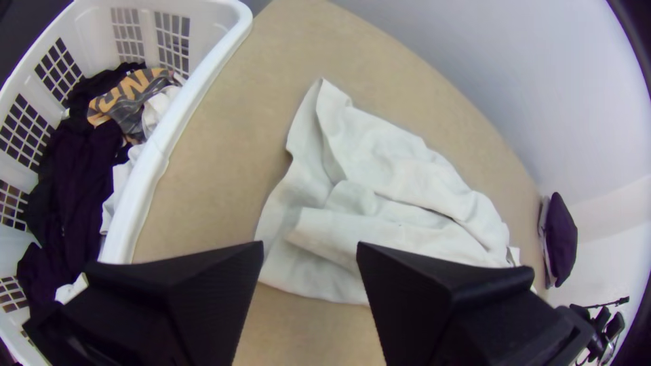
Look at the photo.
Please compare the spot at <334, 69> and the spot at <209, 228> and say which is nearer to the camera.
the spot at <209, 228>

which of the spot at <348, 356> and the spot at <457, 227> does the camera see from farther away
the spot at <457, 227>

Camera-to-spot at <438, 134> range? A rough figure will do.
307 millimetres

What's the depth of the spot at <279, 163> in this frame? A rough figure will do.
208 millimetres

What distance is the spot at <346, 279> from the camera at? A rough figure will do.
203 millimetres

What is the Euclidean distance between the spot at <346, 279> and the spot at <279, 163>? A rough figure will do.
124 millimetres

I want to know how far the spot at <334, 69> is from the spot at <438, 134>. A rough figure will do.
181 millimetres

